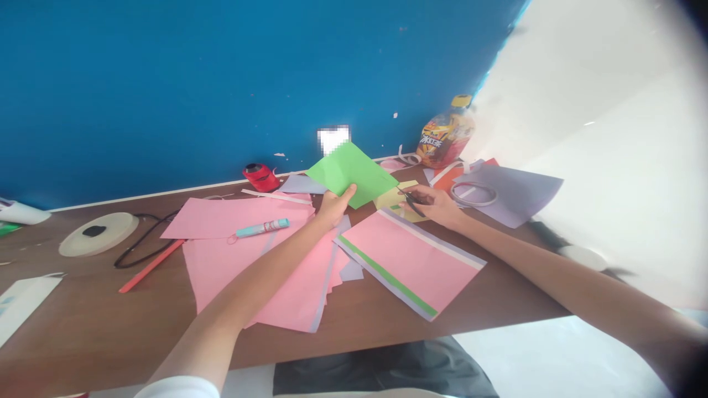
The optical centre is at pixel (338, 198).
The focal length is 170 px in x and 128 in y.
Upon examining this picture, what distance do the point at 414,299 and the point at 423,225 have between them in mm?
172

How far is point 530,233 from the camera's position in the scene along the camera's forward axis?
0.316m

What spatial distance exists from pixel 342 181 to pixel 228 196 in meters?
0.338

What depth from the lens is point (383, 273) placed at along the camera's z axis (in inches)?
11.68

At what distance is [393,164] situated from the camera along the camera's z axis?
49.4cm

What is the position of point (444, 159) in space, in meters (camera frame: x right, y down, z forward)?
(0.258, -0.128, 0.423)

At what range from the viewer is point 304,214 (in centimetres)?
40.6

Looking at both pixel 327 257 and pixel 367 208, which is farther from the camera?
pixel 367 208

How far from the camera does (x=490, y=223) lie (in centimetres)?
34.6

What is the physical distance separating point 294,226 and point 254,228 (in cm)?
8.1

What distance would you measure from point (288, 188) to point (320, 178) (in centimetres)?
17.2

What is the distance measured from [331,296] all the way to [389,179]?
29.1 centimetres

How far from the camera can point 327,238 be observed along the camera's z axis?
0.353 metres

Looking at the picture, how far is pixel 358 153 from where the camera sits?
13.13 inches

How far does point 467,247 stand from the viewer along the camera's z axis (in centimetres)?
30.3

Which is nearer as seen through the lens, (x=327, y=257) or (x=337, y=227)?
(x=327, y=257)

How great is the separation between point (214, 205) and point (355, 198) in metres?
0.360

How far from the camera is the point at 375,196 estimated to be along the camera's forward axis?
0.366 m

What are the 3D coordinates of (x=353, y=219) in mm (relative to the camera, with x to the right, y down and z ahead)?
(32, 60, 383)

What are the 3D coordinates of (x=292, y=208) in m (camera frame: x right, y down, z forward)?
(-0.115, 0.031, 0.422)
